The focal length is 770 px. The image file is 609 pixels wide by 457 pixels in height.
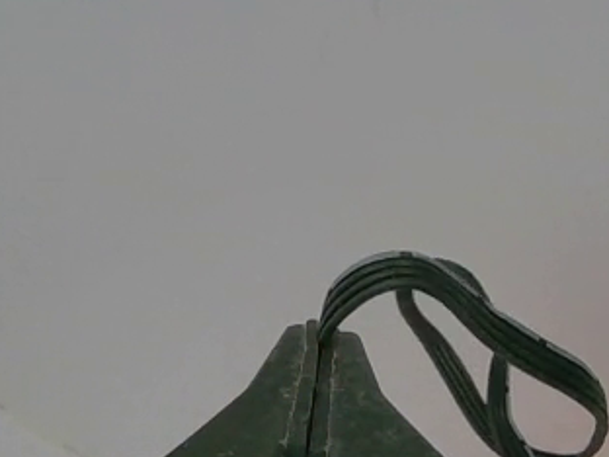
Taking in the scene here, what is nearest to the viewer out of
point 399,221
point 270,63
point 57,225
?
point 270,63

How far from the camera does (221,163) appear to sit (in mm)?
327

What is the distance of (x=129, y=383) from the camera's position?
0.461 m

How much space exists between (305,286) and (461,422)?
0.459 feet

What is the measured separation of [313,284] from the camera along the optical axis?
1.228ft

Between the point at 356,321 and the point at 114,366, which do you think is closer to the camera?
the point at 356,321

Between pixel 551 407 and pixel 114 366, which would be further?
pixel 114 366

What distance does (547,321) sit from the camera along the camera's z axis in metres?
0.372

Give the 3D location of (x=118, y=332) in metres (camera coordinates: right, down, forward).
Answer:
(-0.102, 0.058, 0.425)

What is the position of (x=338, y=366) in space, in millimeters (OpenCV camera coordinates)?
(5, 21, 118)

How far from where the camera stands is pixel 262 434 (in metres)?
0.091

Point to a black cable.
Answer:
(467,346)

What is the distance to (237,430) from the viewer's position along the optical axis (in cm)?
9.3

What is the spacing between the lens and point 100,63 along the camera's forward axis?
29.8 centimetres

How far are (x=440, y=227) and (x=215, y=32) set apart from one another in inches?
5.06

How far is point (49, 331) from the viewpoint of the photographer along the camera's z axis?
0.431 m

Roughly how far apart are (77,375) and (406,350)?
0.201 m

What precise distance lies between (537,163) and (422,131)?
49 millimetres
